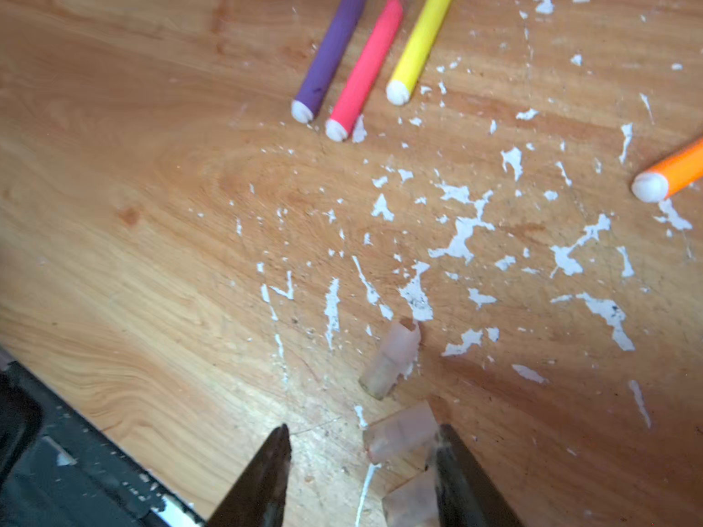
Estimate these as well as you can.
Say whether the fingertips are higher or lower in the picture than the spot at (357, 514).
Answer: higher
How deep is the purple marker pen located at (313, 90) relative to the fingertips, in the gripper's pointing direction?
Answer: roughly 17 centimeters
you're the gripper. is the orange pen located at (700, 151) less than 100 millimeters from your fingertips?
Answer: no
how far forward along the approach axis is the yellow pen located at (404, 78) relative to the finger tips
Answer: roughly 16 centimeters
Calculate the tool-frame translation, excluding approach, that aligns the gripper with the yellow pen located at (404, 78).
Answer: right by 3 centimeters / up by 10 centimeters
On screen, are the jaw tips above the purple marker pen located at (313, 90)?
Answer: no
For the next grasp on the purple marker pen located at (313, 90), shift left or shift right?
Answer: left
